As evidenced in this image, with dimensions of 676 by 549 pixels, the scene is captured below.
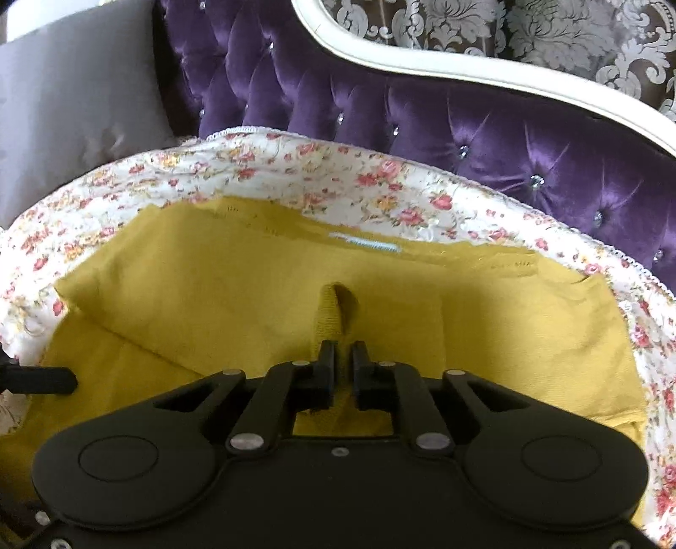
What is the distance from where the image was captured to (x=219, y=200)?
27.9 centimetres

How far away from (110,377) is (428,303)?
0.19 m

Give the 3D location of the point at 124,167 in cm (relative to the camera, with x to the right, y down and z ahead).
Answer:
(-31.8, -15.8, 36.4)

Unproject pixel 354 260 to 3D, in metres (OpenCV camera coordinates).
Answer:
(0.009, -0.009, 0.209)

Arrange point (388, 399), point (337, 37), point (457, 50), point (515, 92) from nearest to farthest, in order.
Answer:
point (388, 399), point (515, 92), point (457, 50), point (337, 37)

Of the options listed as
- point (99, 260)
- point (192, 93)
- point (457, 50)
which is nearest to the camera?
point (99, 260)

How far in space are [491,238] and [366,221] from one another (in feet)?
0.39

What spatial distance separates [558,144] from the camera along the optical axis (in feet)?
0.83

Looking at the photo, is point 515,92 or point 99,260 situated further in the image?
point 515,92

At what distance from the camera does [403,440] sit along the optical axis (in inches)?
2.27

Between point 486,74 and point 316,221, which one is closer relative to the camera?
point 316,221

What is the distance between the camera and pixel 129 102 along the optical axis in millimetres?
358

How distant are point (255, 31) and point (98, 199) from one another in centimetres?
36.7

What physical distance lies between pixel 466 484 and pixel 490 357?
0.448ft

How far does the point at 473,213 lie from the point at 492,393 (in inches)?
10.05

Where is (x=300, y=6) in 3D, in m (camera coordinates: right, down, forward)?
(-0.068, -0.443, 0.378)

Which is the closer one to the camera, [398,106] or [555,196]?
[555,196]

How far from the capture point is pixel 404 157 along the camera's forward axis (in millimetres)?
379

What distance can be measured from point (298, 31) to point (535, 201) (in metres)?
0.43

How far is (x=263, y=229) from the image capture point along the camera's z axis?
0.24 metres

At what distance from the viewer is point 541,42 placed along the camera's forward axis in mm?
235

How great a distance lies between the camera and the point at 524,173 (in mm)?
291

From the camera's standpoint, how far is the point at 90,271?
0.19m
